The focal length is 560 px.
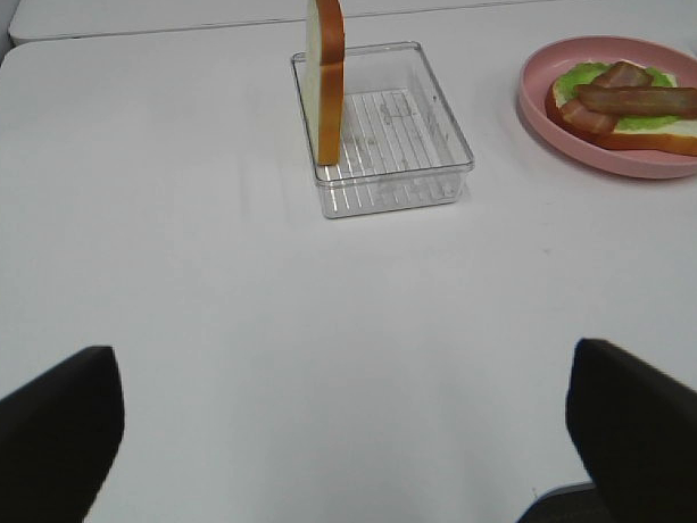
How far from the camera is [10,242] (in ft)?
1.53

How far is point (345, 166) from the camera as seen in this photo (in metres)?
0.53

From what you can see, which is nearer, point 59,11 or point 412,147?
point 412,147

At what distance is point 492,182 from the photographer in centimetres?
51.6

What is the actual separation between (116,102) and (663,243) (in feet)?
1.77

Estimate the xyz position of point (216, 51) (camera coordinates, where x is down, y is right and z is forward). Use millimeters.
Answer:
(-244, -153, 643)

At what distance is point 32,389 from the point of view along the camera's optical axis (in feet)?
0.32

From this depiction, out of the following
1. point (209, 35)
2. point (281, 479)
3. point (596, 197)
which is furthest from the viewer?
point (209, 35)

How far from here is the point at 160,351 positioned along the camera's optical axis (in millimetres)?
407

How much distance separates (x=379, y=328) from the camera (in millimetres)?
420

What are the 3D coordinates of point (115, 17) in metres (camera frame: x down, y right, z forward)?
(-0.303, -0.289, 0.686)

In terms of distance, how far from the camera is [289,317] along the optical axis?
42.5cm

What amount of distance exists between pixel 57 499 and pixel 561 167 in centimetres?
51.4

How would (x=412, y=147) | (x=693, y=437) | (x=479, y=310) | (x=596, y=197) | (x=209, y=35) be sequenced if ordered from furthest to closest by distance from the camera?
(x=209, y=35), (x=412, y=147), (x=596, y=197), (x=479, y=310), (x=693, y=437)

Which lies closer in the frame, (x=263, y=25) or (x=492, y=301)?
(x=492, y=301)

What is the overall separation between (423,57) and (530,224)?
0.20 metres

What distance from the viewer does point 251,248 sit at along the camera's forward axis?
466mm

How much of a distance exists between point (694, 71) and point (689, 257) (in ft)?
0.78

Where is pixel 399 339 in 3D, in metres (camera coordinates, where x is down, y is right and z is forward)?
(0.057, 0.037, 0.414)

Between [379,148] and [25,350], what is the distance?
34.2cm

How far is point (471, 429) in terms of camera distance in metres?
0.37

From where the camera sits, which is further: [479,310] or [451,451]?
[479,310]

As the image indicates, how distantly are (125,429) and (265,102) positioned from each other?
0.35 metres
